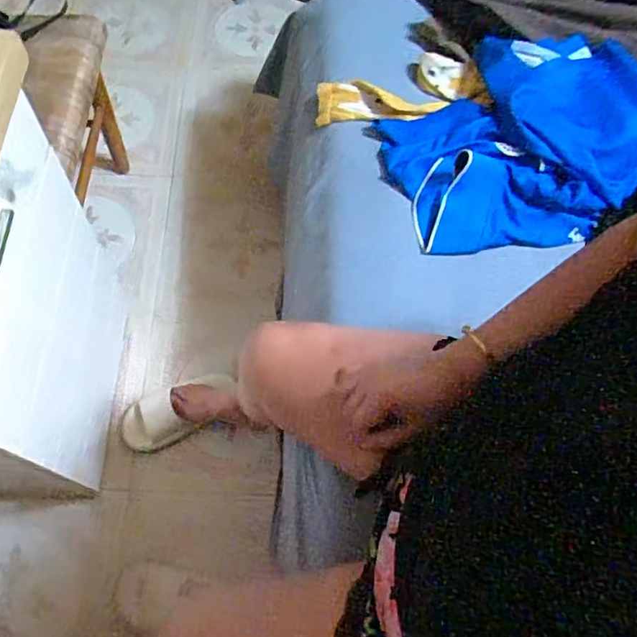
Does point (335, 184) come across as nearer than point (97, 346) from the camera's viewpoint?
Yes

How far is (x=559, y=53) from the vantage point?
0.837 metres

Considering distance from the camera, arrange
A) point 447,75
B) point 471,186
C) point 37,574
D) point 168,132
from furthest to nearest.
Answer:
point 168,132
point 37,574
point 447,75
point 471,186

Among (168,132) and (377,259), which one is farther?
(168,132)

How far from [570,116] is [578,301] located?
0.414 m

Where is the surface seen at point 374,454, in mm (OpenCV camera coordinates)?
(56, 139, 566)

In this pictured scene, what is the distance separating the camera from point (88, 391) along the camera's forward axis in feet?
3.579

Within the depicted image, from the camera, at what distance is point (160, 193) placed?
1395 mm

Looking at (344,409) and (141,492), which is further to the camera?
(141,492)

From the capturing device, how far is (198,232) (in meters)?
1.291

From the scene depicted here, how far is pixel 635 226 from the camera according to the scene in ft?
1.639

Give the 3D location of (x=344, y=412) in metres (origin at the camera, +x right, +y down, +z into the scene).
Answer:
(0.025, 0.100, 0.585)

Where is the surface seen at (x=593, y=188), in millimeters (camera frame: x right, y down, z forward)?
(389, -188, 793)

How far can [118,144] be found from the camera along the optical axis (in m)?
1.369

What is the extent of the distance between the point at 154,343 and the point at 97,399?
172mm

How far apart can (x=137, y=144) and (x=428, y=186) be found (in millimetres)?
1030

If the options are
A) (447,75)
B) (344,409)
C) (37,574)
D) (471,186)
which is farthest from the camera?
(37,574)

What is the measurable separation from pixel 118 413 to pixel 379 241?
0.694 m

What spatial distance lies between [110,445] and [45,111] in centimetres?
65.4

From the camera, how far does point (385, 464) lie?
1.826 feet

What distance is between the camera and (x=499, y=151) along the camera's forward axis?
32.39 inches

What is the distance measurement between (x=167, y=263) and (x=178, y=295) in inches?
4.97

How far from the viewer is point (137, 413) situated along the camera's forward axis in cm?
111.6
